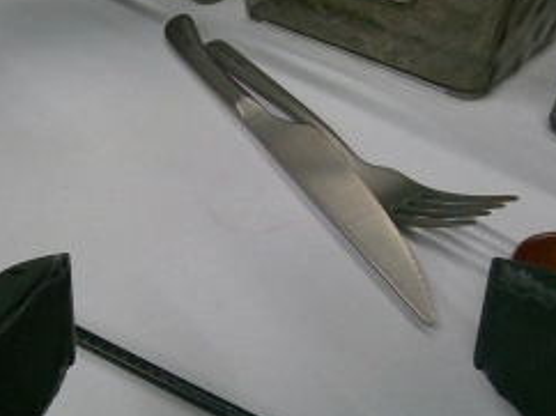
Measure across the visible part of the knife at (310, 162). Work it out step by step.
True size ≈ 1.9 cm
Opposite edges: (294, 178), (330, 145)
Size in pixels = √((330 - 294)² + (178 - 145)²) = 49 px
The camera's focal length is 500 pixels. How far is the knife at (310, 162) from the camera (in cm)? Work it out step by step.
Depth = focal length × true size / size in pixels = 500 × 1.9 / 49 = 19.4 cm
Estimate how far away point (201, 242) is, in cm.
18.0
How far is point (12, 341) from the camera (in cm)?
6.7
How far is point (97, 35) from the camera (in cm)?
30.7
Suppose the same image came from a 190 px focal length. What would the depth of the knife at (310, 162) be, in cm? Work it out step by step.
Depth = focal length × true size / size in pixels = 190 × 1.9 / 49 = 7.4 cm
